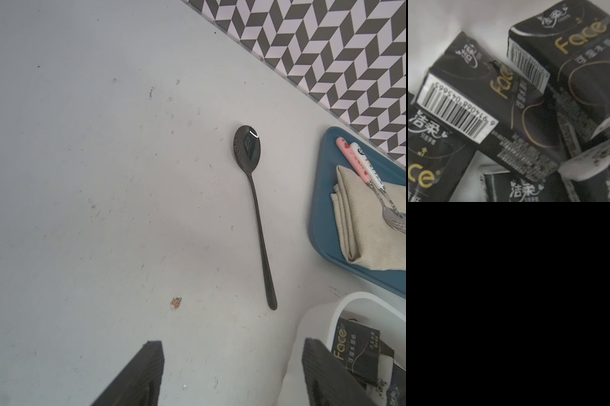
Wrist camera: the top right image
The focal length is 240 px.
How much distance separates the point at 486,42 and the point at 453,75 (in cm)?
3.8

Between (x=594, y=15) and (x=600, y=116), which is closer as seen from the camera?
(x=600, y=116)

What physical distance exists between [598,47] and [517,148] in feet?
0.181

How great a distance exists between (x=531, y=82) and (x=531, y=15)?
36mm

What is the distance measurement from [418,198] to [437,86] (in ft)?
0.152

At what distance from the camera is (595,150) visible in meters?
0.122

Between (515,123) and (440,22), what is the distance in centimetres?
6.2

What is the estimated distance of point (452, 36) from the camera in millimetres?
126

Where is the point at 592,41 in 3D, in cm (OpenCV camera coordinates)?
(3.5, -2.4, 12.3)

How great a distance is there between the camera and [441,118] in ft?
0.336

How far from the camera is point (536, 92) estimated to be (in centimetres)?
12.8

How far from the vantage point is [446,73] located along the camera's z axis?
10.1cm

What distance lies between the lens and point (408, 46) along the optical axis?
0.116 m

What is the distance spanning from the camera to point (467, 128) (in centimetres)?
10.4

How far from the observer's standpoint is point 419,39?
4.67 inches

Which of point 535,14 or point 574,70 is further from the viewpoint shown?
point 535,14

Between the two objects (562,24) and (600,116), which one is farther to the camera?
(562,24)

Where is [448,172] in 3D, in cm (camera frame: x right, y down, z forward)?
(-2.8, 3.1, 10.3)

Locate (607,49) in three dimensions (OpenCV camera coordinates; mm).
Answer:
(41, -20, 121)

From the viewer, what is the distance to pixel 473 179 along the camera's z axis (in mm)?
119
